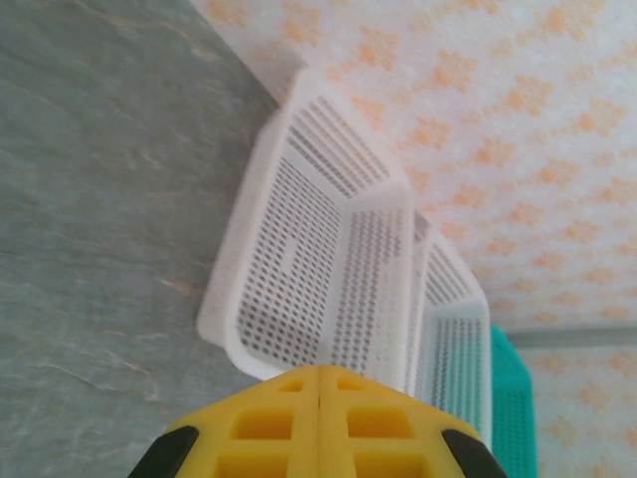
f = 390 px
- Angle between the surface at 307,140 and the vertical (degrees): 18 deg
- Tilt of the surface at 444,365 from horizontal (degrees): 77 deg
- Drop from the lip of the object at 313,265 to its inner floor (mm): 99 mm
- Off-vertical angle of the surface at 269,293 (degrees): 89 deg
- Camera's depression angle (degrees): 38 deg
